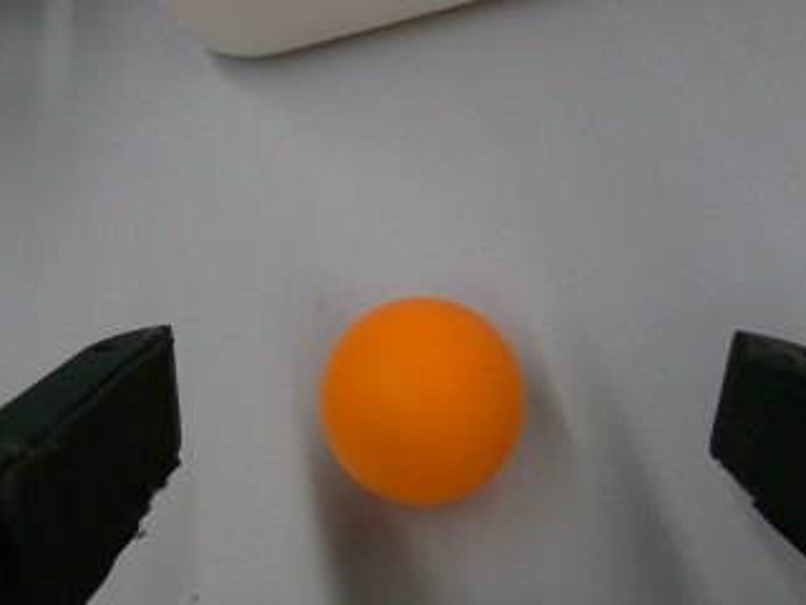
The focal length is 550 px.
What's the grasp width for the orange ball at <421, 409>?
3.7 centimeters.
